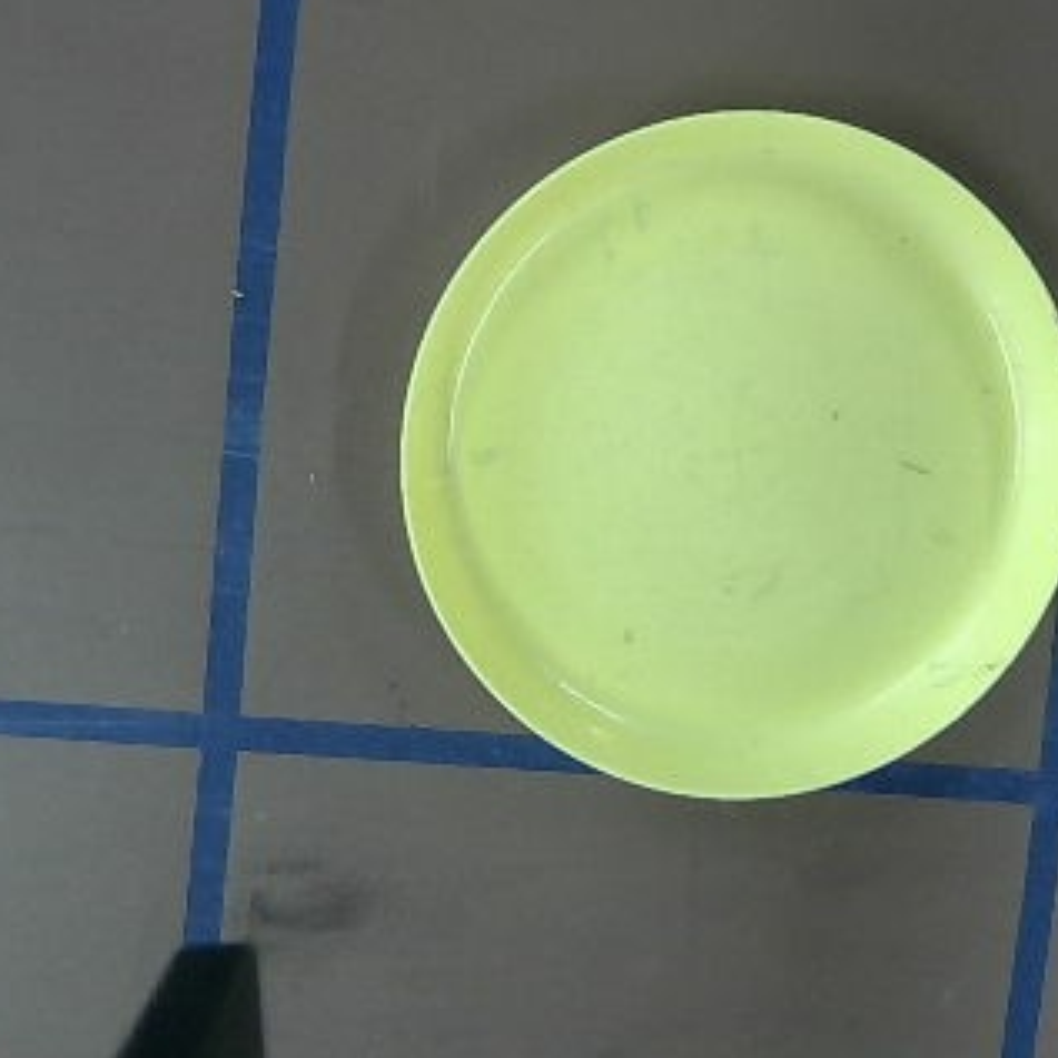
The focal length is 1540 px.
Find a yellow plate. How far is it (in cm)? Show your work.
Location: (749, 442)
Edges: (742, 111), (742, 796)
Apparent span = 796 - 111 = 685 px
True span ≈ 18.7 cm
Depth = focal length × true span / apparent span = 1540 × 18.7 / 685 = 42.0 cm
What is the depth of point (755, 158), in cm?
41.3
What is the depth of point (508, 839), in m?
0.435
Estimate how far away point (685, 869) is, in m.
0.440
